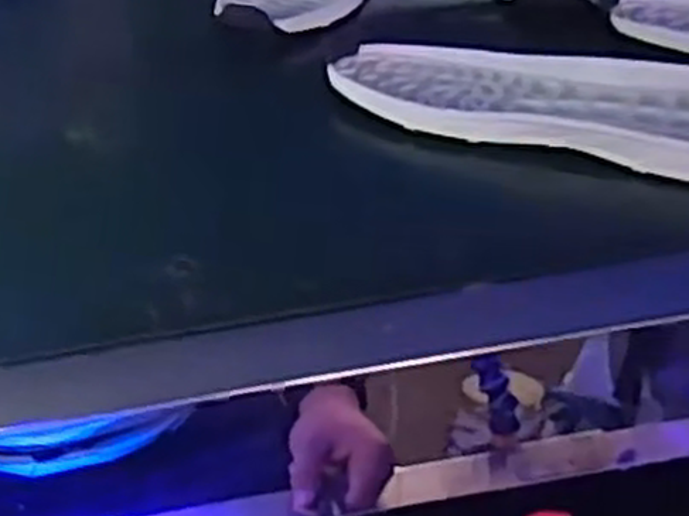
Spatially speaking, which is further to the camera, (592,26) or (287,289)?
(592,26)

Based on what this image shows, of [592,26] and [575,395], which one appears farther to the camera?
[575,395]

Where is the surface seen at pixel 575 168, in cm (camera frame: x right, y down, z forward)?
(12.0, -4.8, 58.6)

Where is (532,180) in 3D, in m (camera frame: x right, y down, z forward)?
(0.097, -0.041, 0.575)

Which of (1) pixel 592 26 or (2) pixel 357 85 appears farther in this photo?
(1) pixel 592 26

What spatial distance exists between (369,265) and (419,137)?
125 millimetres

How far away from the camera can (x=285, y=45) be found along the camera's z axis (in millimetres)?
738

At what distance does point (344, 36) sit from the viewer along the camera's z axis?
0.75 m

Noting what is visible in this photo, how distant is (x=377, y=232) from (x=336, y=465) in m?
0.30

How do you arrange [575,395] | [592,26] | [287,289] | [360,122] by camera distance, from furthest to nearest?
[575,395], [592,26], [360,122], [287,289]

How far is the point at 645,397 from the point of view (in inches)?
46.40

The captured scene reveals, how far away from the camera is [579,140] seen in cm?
60.1

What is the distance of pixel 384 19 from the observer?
2.540 feet

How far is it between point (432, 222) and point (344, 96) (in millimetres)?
144

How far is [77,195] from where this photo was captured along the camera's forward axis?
1.921 feet

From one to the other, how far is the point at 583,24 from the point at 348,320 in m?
0.36

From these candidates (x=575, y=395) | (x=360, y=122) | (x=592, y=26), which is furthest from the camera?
(x=575, y=395)

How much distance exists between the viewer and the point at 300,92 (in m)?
0.68

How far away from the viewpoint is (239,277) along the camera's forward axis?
50.8 cm

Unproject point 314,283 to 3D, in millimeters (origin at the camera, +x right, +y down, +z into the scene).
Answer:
(-15, 12, 506)

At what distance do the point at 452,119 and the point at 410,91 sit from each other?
0.06m

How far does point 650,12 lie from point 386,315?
39.1cm

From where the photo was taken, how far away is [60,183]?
601mm
